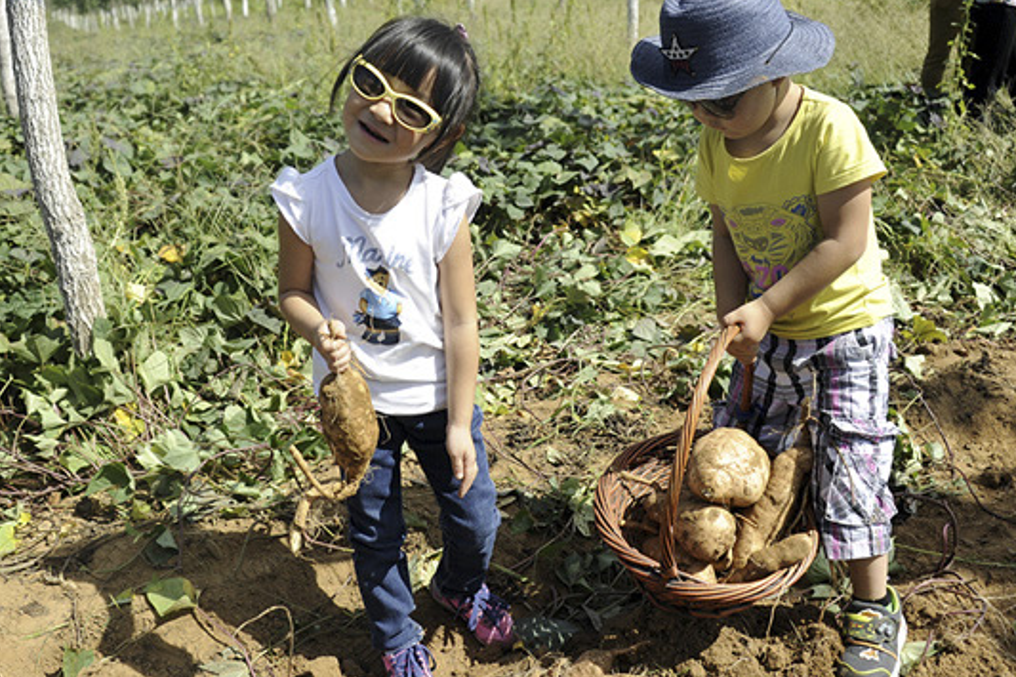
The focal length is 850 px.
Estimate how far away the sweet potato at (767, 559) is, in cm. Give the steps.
Edge pixels: (728, 577), (816, 542)
True size ~ 22.6 cm
Apparent size = sqrt((816 - 728)**2 + (577 - 542)**2) = 95 px
Depth = focal length * true size / apparent size = 850 * 22.6 / 95 = 202.2 cm
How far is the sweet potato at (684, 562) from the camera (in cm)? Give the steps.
Edge pixels: (643, 541), (717, 581)
True size ~ 19.9 cm
Apparent size = sqrt((717 - 643)**2 + (581 - 541)**2) = 84 px
Depth = focal length * true size / apparent size = 850 * 19.9 / 84 = 201.4 cm
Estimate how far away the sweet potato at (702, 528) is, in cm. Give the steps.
Edge pixels: (705, 503), (705, 563)
True size ~ 14.1 cm
Apparent size = 563 - 503 = 60 px
Depth = focal length * true size / apparent size = 850 * 14.1 / 60 = 199.8 cm
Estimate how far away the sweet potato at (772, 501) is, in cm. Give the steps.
Edge pixels: (808, 446), (732, 570)
True size ~ 35.7 cm
Apparent size = sqrt((808 - 732)**2 + (570 - 446)**2) = 145 px
Depth = focal length * true size / apparent size = 850 * 35.7 / 145 = 209.3 cm
